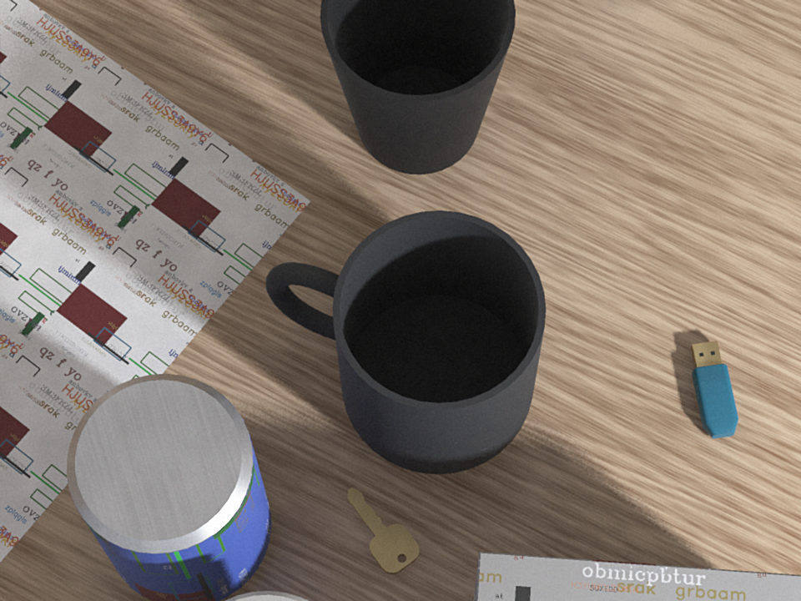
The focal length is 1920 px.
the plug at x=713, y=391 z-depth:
34.2 inches
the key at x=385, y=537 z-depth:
33.6 inches
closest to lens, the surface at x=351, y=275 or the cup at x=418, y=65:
the surface at x=351, y=275
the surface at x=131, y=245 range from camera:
35.8 inches
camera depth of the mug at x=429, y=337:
34.9 inches
